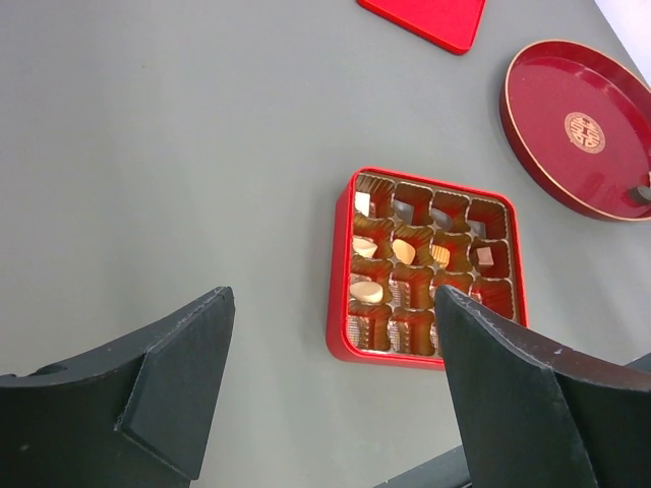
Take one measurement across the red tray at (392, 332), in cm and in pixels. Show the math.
True size ≈ 19.1 cm
Edge pixels: (332, 263), (522, 277)
Size in the image = sqrt((522 - 332)^2 + (277 - 263)^2) = 191 px
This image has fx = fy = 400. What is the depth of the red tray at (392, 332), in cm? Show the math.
Depth = focal length * true size / size in the image = 400 * 19.1 / 191 = 40.0 cm
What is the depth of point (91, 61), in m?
0.41
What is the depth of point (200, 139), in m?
0.42
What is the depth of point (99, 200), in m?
0.37
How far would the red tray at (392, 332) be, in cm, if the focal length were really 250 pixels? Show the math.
Depth = focal length * true size / size in the image = 250 * 19.1 / 191 = 25.0 cm
